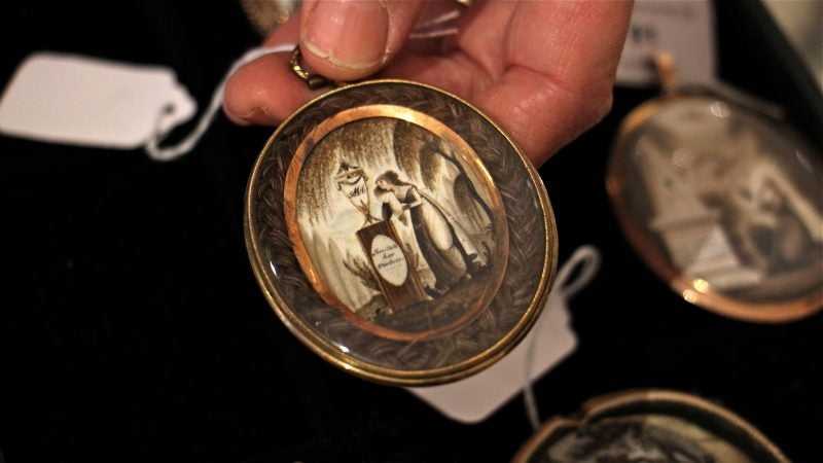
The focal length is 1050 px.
- Not the length, the width: how wide is the circular gold rim @ (395,372)?
- approximately 0.057 meters
- How much jaw opening does the round pendant @ (399,232) require?
- approximately 0.057 meters
- Say how far the white string tag @ (523,357) is from the round pendant @ (399,232).
- approximately 0.063 meters
- Estimate the camera's range to the white string tag @ (523,357).
- approximately 0.256 meters
- what depth is the circular gold rim @ (395,372) at
- approximately 0.197 meters
